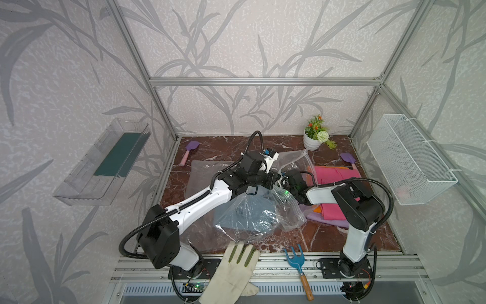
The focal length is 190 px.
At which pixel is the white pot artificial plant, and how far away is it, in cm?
(315, 133), 103.0 cm
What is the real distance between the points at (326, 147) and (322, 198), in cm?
49.2
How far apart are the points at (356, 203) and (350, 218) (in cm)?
4.6
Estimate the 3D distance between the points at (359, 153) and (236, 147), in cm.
79.2
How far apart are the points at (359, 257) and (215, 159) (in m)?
0.834
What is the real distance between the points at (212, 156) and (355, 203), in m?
0.830
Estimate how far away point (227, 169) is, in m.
0.635
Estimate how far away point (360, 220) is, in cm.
49.3
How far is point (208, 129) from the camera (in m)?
1.239
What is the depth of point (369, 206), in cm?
51.9
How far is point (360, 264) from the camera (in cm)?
64.8
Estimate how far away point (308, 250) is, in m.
0.799
